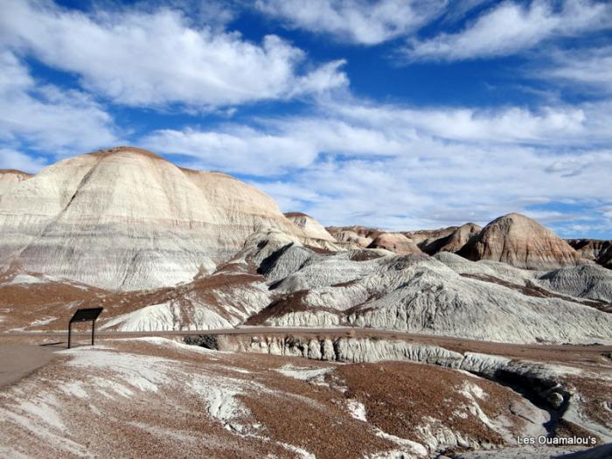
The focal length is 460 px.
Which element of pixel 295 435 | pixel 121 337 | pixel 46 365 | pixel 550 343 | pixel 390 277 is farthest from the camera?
pixel 390 277

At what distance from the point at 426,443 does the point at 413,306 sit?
3611 cm

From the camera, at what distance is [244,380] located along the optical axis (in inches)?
867

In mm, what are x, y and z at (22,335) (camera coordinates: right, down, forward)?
(-23308, 8691, 38031)

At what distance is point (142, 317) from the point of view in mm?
47062

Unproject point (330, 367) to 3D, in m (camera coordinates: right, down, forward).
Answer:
(1.45, 8.33, 27.92)

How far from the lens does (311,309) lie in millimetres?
54719

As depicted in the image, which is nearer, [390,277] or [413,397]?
[413,397]

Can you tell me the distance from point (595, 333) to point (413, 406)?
41.3m

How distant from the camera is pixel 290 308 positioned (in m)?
55.1

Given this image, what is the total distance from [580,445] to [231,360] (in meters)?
18.2

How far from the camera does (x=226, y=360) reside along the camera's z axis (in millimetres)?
27328

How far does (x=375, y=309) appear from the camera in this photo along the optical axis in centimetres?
5572

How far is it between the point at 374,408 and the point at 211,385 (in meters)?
7.38

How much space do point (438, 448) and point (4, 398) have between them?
16192 millimetres

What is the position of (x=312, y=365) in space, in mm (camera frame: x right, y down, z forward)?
(430, 8950, 30375)

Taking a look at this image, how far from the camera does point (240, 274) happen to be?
75.3 m

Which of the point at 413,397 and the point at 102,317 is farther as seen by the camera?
the point at 102,317

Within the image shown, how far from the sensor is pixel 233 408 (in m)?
17.8

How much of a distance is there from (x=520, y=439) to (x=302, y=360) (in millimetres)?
15146

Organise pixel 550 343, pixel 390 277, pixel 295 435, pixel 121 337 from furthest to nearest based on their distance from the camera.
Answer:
pixel 390 277, pixel 550 343, pixel 121 337, pixel 295 435

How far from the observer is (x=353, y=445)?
659 inches

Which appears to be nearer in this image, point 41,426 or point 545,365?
point 41,426
